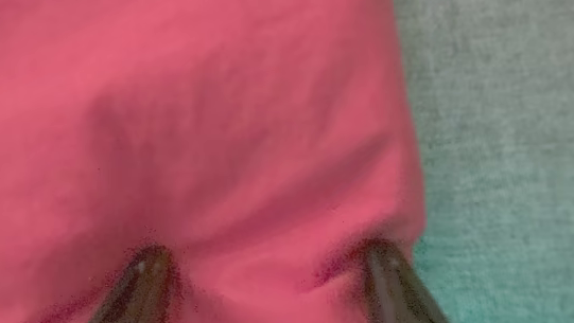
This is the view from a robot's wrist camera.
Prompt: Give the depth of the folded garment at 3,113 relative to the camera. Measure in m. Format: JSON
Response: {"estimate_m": 0.096}

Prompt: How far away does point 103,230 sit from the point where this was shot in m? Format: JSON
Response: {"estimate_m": 0.091}

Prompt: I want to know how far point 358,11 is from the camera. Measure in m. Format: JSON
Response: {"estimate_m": 0.101}

